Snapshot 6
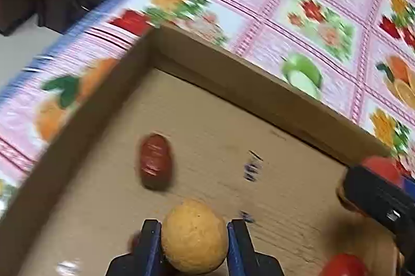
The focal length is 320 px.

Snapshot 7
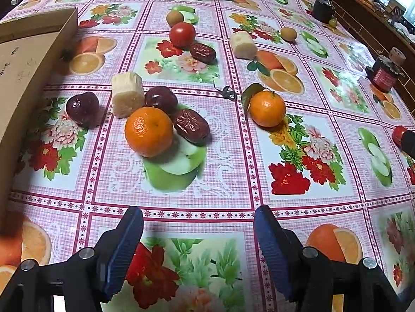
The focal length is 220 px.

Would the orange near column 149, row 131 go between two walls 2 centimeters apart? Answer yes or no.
no
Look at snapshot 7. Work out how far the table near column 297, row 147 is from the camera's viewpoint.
19.3 centimeters
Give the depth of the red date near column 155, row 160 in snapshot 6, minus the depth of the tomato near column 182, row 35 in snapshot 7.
-5.8 centimeters
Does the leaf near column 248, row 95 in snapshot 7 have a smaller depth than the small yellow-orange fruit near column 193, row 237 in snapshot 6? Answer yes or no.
no
